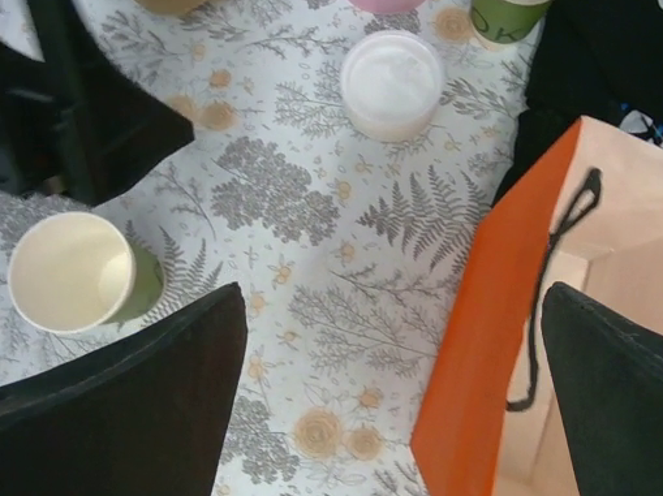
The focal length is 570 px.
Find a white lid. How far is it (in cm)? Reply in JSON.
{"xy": [392, 70], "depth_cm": 51.1}
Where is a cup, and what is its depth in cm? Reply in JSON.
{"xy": [85, 279], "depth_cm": 47.6}
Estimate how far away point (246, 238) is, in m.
0.52
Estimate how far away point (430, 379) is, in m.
0.49
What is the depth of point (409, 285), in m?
0.52
